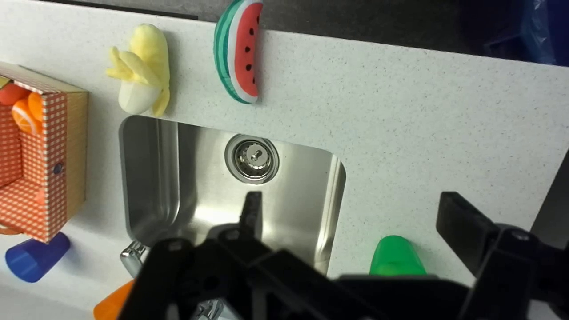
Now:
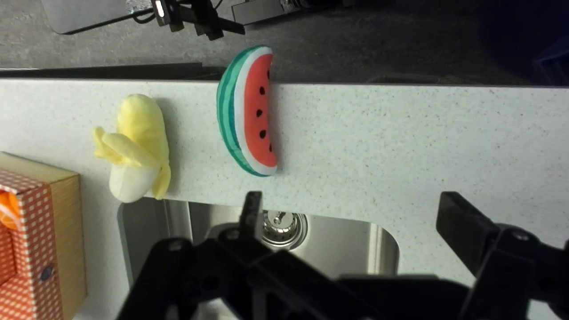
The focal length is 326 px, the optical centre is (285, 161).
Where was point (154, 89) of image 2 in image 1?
[162, 23]
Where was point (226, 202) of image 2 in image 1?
[213, 125]
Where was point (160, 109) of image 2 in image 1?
[166, 40]
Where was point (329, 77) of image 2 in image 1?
hidden
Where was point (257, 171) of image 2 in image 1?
[241, 98]
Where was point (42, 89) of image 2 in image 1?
[62, 12]
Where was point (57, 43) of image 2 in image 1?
out of view
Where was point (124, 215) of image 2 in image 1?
[124, 129]
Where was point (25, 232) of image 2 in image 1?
[45, 128]
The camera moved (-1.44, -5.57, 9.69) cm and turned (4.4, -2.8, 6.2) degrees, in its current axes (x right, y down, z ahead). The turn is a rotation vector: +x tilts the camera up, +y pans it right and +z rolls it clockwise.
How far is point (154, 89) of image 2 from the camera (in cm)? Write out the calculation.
In image 1: (162, 23)
Lens distortion: small
Without the rotation = (162, 23) rotated by (-4.4, 2.8, -6.2) degrees = (171, 66)
Parallax in y = 66 - 89 = -23 px
Pixels from centre = 66 - 161 = -95 px
Depth = (focal length * move down - pixels from centre * move ahead) / parallax = (326 * (-5.57) - (-95) * 9.69) / (-23) = (-1815.82 - (-920.55)) / (-23) = -895.27 / (-23) = 38.9 cm
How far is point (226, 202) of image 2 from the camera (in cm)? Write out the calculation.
In image 1: (213, 125)
Lens distortion: small
Without the rotation = (213, 125) rotated by (-4.4, 2.8, -6.2) degrees = (228, 157)
Parallax in y = 157 - 202 = -45 px
Pixels from centre = 157 - 161 = -4 px
Depth = (focal length * move down - pixels from centre * move ahead) / parallax = (326 * (-5.57) - (-4) * 9.69) / (-45) = (-1815.82 - (-38.76)) / (-45) = -1777.06 / (-45) = 39.5 cm
